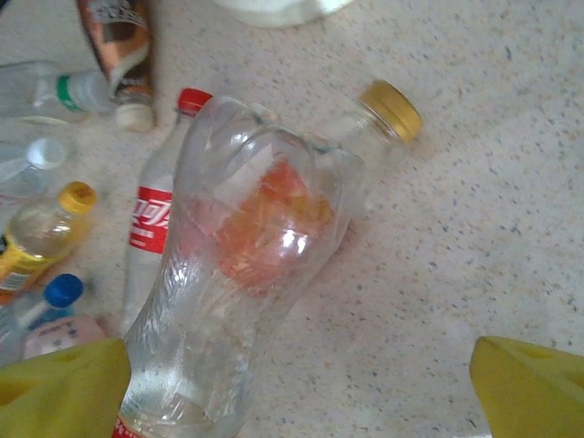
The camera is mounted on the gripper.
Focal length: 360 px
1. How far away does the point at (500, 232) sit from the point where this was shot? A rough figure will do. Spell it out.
twenty-one centimetres
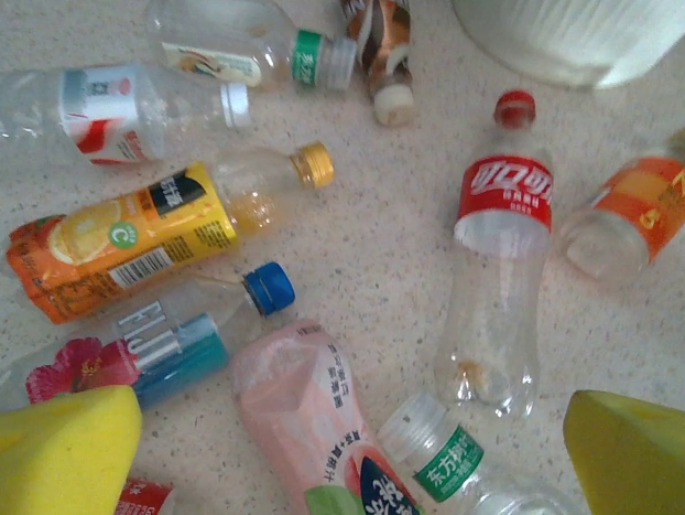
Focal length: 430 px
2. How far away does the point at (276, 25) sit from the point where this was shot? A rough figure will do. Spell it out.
thirty-three centimetres
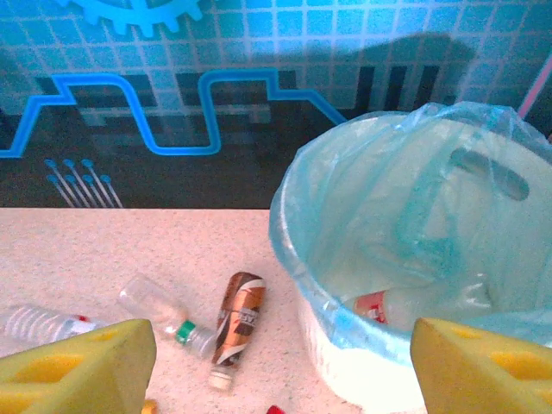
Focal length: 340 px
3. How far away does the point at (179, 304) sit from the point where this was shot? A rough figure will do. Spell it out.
fifty-one centimetres
